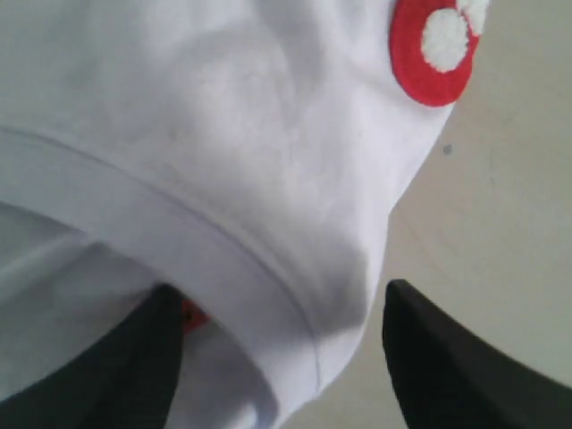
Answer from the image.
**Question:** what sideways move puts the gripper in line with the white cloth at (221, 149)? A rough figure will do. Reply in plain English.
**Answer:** 2 centimeters to the left.

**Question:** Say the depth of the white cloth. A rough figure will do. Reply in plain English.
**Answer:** Roughly 11 centimeters from the viewpoint.

